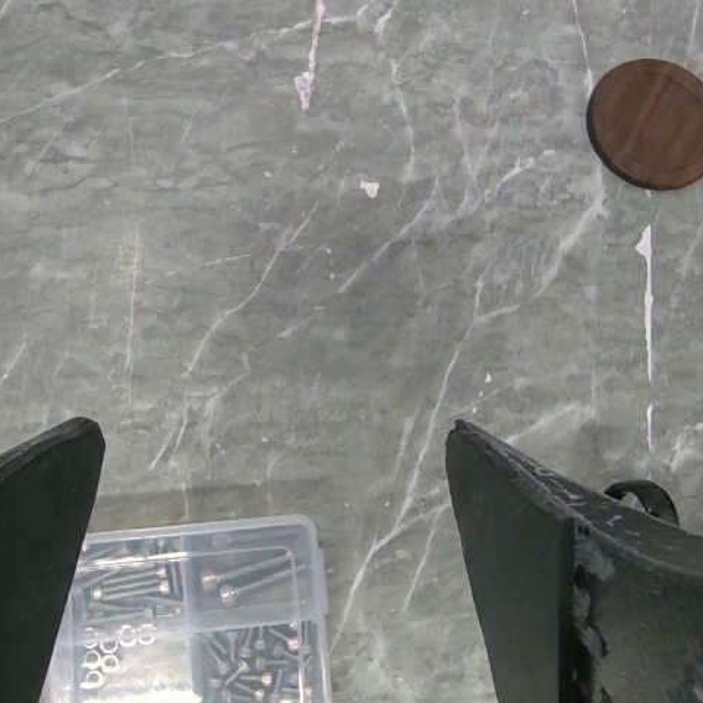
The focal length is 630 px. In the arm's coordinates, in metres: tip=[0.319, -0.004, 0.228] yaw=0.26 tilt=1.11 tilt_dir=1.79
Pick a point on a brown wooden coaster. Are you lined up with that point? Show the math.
Brown wooden coaster: at (652, 113)
Where the gripper would land if it went straight down: (255, 467)
Error right in the image ~ 0.251 m
Error up in the image ~ 0.229 m
Image right, in the arm's axes = (cos(yaw), sin(yaw)) = (cos(0.26), sin(0.26)) = (0.966, 0.257)
Image up, in the arm's axes = (-sin(yaw), cos(yaw)) = (-0.257, 0.966)
Move = error right * image right + error up * image up = 0.251 * (0.966, 0.257) + 0.229 * (-0.257, 0.966) = (0.184, 0.286) m
Goal = tip + move = (0.319, -0.004) + (0.184, 0.286) = (0.503, 0.282) m
Length of the move = sqrt(0.184**2 + 0.286**2) = 0.340 m
Lined up (within 0.02 m)? 0.340 >= 0.02, so no
